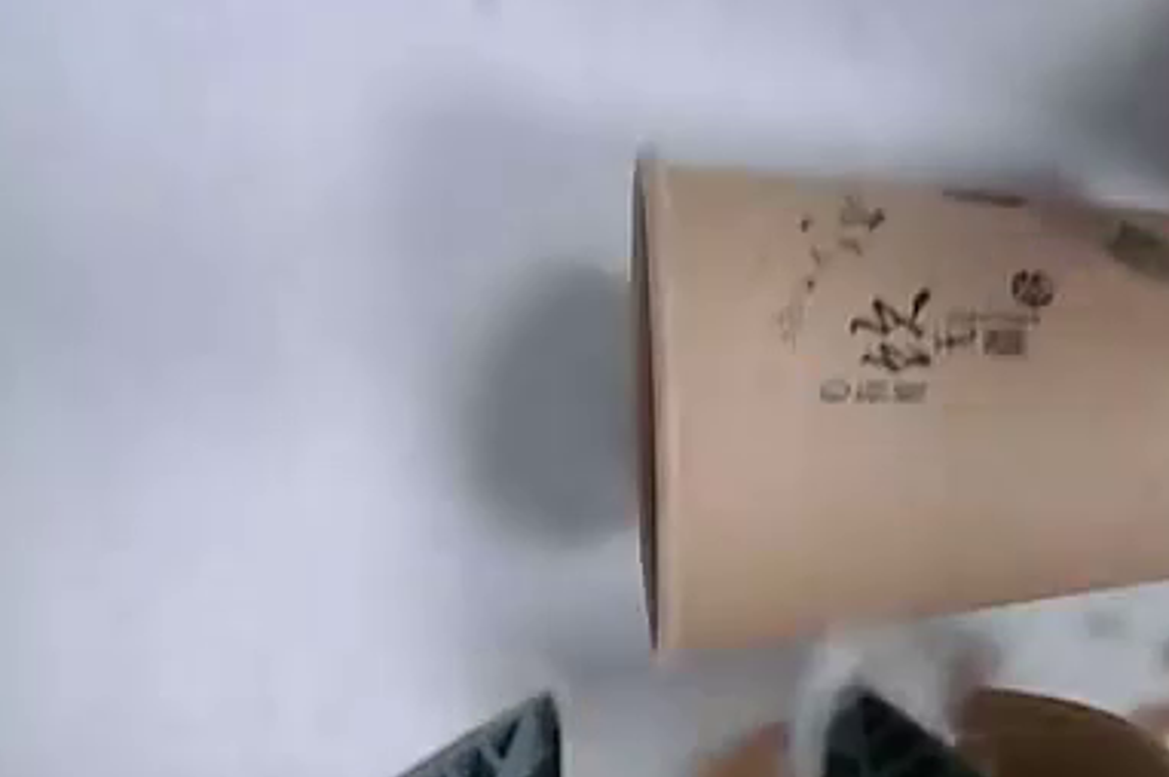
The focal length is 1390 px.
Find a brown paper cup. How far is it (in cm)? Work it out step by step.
Pixel: (931, 402)
Edges: (971, 192), (985, 605)
Size in the image = sqrt((985 - 971)^2 + (605 - 192)^2) = 413 px
Actual size ≈ 5.2 cm
Distance from the camera = focal length * actual size / size in the image = 1390 * 5.2 / 413 = 17.5 cm
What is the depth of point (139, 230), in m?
0.230
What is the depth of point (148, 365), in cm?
23.5
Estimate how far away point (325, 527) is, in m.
0.238
